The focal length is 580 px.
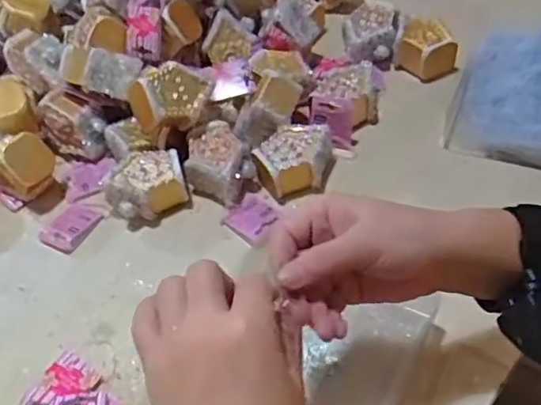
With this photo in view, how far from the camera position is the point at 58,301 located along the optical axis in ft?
1.85

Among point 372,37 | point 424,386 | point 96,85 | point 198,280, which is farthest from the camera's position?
point 372,37

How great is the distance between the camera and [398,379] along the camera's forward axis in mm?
473

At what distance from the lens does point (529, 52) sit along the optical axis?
0.69 m

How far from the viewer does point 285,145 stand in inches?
23.86

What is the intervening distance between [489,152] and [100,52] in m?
0.43

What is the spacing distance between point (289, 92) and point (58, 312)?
1.068ft

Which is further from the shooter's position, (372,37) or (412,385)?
(372,37)

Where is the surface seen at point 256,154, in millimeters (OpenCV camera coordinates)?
(-14, -49, 594)

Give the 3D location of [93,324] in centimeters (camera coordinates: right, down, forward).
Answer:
(-16.5, 11.4, 54.1)

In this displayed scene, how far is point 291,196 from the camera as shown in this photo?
0.61m

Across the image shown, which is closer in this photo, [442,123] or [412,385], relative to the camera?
[412,385]

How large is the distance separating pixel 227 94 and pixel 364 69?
0.16m

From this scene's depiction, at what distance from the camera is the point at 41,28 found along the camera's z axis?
71.2 centimetres

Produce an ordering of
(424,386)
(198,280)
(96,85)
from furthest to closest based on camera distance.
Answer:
(96,85), (424,386), (198,280)

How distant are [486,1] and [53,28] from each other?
64.5 cm

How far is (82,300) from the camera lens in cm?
56.1

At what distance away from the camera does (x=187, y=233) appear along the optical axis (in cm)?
60.3

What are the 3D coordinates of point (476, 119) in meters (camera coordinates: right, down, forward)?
(0.227, -0.092, 0.636)

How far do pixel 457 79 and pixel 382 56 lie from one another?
97 millimetres

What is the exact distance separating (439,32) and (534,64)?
0.12m

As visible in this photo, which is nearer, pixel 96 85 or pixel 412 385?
pixel 412 385

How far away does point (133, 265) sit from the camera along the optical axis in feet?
1.90
